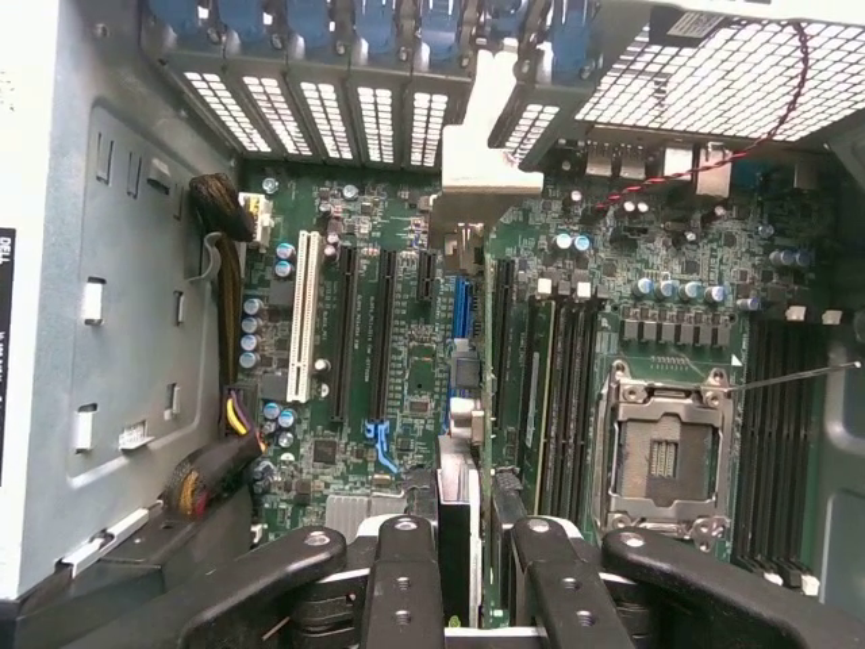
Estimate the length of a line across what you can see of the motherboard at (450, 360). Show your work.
True span ≈ 30.5 cm
Edge pixels: (241, 357), (808, 366)
Span in pixels = sqrt((808 - 241)^2 + (366 - 357)^2) = 567 px
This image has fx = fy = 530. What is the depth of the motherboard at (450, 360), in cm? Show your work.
Depth = focal length * true span / span in pixels = 530 * 30.5 / 567 = 28.5 cm
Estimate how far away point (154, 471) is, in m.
0.206
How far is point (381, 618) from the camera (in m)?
0.076
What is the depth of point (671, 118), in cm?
24.0
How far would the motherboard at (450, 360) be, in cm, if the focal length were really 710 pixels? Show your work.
Depth = focal length * true span / span in pixels = 710 * 30.5 / 567 = 38.2 cm
